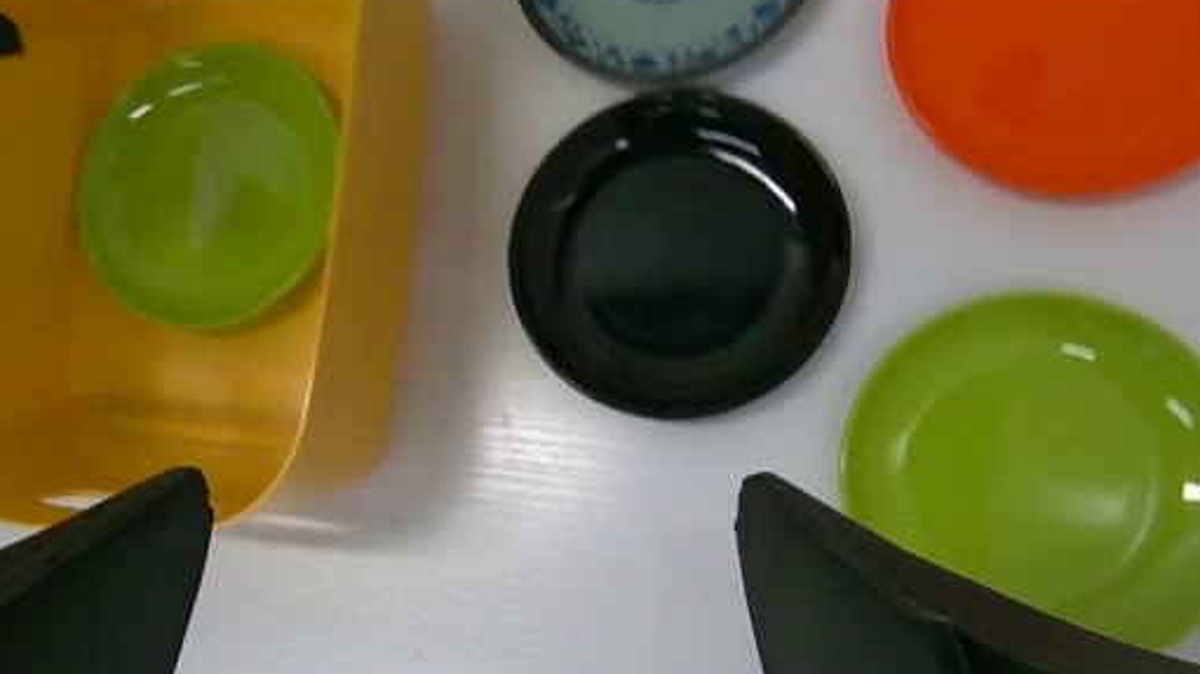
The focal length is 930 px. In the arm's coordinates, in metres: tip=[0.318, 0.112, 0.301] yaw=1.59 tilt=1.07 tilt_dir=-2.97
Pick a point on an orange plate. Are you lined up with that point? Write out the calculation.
Orange plate: pixel (1060, 27)
Where the gripper would land if lowered vertically: (659, 521)
Offset right in the image ~ 0.179 m
Offset up in the image ~ 0.210 m
Image right, in the arm's axes = (cos(yaw), sin(yaw)) = (cos(1.59), sin(1.59)) = (-0.019, 1.000)
Image up, in the arm's axes = (-sin(yaw), cos(yaw)) = (-1.000, -0.019)
Move = offset right * image right + offset up * image up = 0.179 * (-0.019, 1.000) + 0.210 * (-1.000, -0.019) = (-0.213, 0.175) m
Goal = tip + move = (0.318, 0.112) + (-0.213, 0.175) = (0.105, 0.287) m
Distance to move = sqrt((-0.213)**2 + 0.175**2) = 0.276 m
Lined up (within 0.02 m)? 0.276 >= 0.02, so no
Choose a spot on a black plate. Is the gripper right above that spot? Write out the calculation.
Black plate: pixel (679, 240)
Where the gripper would land if lowered vertically: (659, 521)
Offset right in the image ~ 0.014 m
Offset up in the image ~ 0.127 m
Image right, in the arm's axes = (cos(yaw), sin(yaw)) = (cos(1.59), sin(1.59)) = (-0.019, 1.000)
Image up, in the arm's axes = (-sin(yaw), cos(yaw)) = (-1.000, -0.019)
Move = offset right * image right + offset up * image up = 0.014 * (-0.019, 1.000) + 0.127 * (-1.000, -0.019) = (-0.127, 0.012) m
Goal = tip + move = (0.318, 0.112) + (-0.127, 0.012) = (0.191, 0.124) m
Distance to move = sqrt((-0.127)**2 + 0.012**2) = 0.128 m
Lined up (within 0.02 m)? 0.128 >= 0.02, so no
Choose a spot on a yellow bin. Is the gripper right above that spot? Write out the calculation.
Yellow bin: pixel (27, 393)
Where the gripper would land if lowered vertically: (659, 521)
Offset right in the image ~ -0.306 m
Offset up in the image ~ 0.063 m
Image right, in the arm's axes = (cos(yaw), sin(yaw)) = (cos(1.59), sin(1.59)) = (-0.019, 1.000)
Image up, in the arm's axes = (-sin(yaw), cos(yaw)) = (-1.000, -0.019)
Move = offset right * image right + offset up * image up = -0.306 * (-0.019, 1.000) + 0.063 * (-1.000, -0.019) = (-0.057, -0.307) m
Goal = tip + move = (0.318, 0.112) + (-0.057, -0.307) = (0.261, -0.195) m
Distance to move = sqrt((-0.057)**2 + (-0.307)**2) = 0.312 m
Lined up (within 0.02 m)? 0.312 >= 0.02, so no
